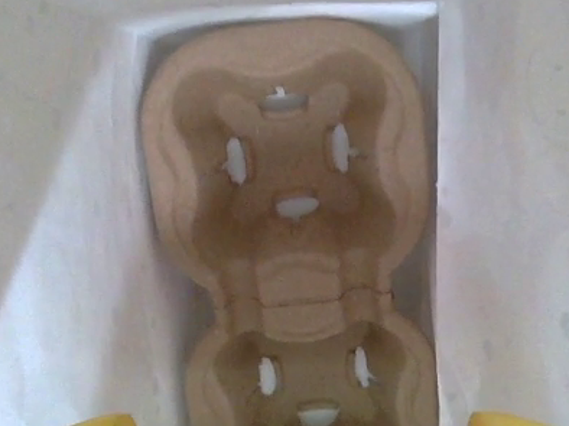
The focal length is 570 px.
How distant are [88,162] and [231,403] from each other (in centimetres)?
13.0

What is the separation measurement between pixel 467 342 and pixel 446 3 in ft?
0.389

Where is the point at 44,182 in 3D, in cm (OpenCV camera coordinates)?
(-5.8, -0.7, 13.8)

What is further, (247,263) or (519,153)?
(247,263)

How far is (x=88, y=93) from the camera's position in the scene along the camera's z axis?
168 mm

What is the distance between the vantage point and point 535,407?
0.522 ft

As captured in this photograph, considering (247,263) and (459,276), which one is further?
(247,263)

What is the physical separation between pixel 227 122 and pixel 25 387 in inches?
6.04

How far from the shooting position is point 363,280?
0.232 m

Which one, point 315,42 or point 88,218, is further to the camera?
point 315,42

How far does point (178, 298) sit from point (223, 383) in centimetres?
4.2

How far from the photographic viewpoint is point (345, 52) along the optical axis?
0.209 meters

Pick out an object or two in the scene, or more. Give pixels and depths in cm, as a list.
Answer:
- brown cardboard carrier [292,262]: 22.8 cm

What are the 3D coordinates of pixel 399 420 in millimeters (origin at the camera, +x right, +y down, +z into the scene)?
(51, 92, 247)

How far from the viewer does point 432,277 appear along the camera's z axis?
0.743ft

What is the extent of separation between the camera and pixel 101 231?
0.605 feet

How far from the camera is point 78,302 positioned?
0.535 ft

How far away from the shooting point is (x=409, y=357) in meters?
0.236
